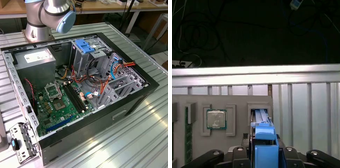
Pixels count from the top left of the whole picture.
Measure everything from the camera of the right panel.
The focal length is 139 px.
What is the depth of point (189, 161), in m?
0.253
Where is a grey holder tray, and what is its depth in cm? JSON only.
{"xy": [237, 99], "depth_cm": 26.9}
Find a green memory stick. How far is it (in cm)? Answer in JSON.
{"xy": [187, 133], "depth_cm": 25.0}
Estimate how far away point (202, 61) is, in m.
1.105
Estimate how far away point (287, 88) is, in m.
0.280
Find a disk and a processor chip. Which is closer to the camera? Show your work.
Disk: pixel (261, 115), depth ≈ 19.4 cm
Processor chip: pixel (216, 119), depth ≈ 25.6 cm
Depths: 19.4 < 25.6
Closer: disk
